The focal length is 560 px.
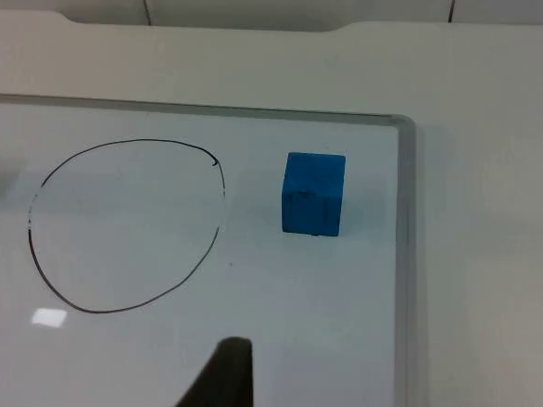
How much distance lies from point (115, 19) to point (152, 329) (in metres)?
0.53

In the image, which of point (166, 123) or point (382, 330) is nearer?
point (382, 330)

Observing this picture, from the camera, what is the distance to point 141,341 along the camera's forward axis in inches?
16.48

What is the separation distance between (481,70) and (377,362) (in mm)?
386

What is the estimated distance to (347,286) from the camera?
0.44 meters

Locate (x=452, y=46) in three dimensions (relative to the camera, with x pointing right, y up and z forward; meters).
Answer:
(0.211, 0.183, 0.671)

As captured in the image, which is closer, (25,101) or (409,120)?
(409,120)

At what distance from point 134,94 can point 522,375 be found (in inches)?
18.90

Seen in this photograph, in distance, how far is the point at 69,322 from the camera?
435 millimetres

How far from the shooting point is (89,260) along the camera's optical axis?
1.560ft

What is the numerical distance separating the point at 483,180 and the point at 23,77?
52.6cm

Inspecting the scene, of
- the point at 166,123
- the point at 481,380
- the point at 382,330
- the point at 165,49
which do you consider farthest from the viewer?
the point at 165,49

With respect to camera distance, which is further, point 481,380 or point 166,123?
point 166,123

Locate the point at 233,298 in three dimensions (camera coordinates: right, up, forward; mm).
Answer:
(-30, -74, 440)

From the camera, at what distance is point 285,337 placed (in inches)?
16.23

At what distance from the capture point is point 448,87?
61.7cm

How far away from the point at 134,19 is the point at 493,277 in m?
0.60

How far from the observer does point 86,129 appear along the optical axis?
23.54 inches

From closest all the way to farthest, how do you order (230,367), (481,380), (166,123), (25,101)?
1. (230,367)
2. (481,380)
3. (166,123)
4. (25,101)

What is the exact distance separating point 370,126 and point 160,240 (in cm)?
24.0

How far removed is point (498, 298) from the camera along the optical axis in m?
0.43

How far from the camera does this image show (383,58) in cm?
66.4

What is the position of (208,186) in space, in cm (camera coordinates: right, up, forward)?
(-5.8, 1.6, 52.7)
